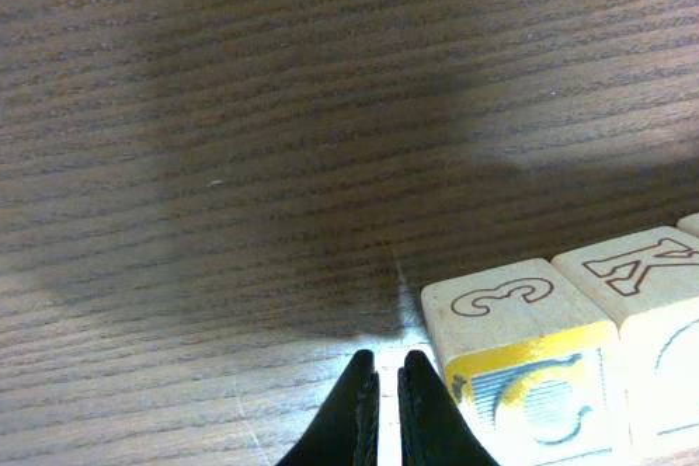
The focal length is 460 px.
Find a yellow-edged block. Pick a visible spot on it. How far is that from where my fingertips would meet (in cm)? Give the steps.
Where the fingertips would meet: at (380, 377), depth ~ 9.5 cm
Yellow-edged block: at (524, 334), depth ~ 7.3 cm
Forward = object depth - fingertip depth = 7.3 - 9.5 = -2.2 cm
Right of the fingertips ~ 2.3 cm
Down from the fingertips ~ -1.5 cm
Straight-line distance = sqrt(forward**2 + right**2 + down**2) = sqrt((-2.2)**2 + 2.3**2 + (-1.5)**2) = 3.5 cm
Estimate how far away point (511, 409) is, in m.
0.073
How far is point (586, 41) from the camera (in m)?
0.092
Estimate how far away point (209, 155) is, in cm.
9.3
